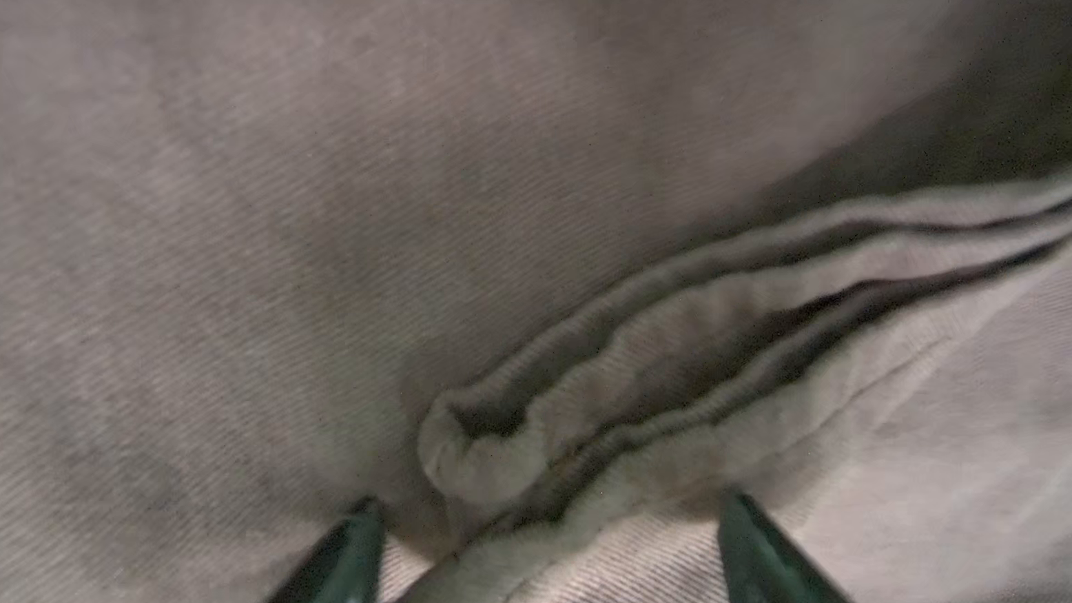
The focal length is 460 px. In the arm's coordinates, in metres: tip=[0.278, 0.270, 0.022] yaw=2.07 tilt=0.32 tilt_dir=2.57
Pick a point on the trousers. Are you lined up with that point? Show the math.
Trousers: at (372, 137)
Spot straight below the gripper: (546, 522)
Offset right in the image ≈ -0.026 m
Offset up in the image ≈ 0.071 m
Image right, in the arm's axes = (cos(yaw), sin(yaw)) = (cos(2.07), sin(2.07)) = (-0.479, 0.878)
Image up, in the arm's axes = (-sin(yaw), cos(yaw)) = (-0.878, -0.479)
Move = offset right * image right + offset up * image up = -0.026 * (-0.479, 0.878) + 0.071 * (-0.878, -0.479) = (-0.050, -0.057) m
Target = tip + move = (0.278, 0.270) + (-0.050, -0.057) = (0.228, 0.213) m
Length of the move = sqrt((-0.050)^2 + (-0.057)^2) = 0.076 m
Lined up (within 0.02 m)? 0.076 >= 0.02, so no
